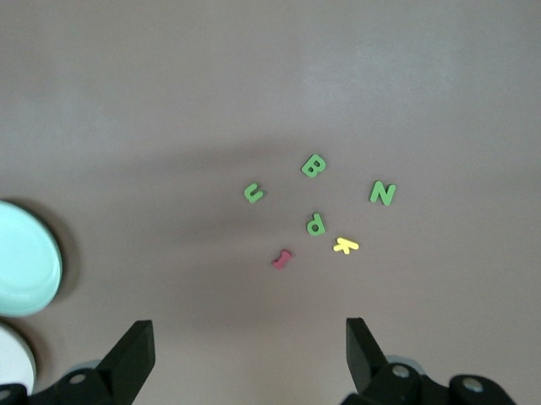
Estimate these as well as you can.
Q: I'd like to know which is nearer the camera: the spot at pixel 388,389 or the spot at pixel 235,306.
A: That's the spot at pixel 388,389.
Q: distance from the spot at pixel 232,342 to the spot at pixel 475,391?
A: Best guess: 422 millimetres.
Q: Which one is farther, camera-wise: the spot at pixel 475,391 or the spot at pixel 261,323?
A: the spot at pixel 261,323
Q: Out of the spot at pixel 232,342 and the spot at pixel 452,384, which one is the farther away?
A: It's the spot at pixel 232,342.
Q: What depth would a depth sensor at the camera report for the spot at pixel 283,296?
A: It's 449 millimetres away.
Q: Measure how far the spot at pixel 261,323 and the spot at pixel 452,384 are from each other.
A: Around 388 millimetres, point to point.
